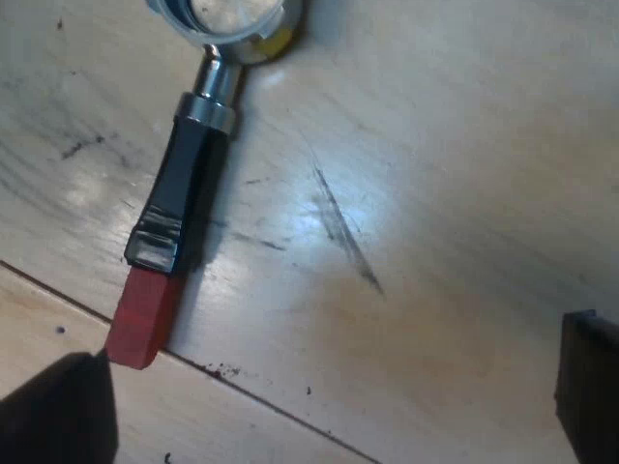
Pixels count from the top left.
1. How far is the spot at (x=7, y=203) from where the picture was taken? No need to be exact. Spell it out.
thirty centimetres
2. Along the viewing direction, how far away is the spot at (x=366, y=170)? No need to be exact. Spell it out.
twenty-eight centimetres
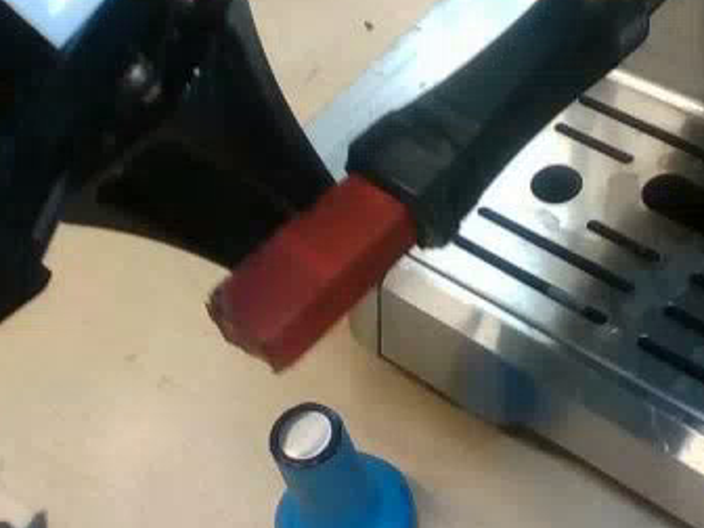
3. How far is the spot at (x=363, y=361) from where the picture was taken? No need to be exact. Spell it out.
fifty-one centimetres
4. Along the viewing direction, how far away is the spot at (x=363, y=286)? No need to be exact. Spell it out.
twenty-nine centimetres
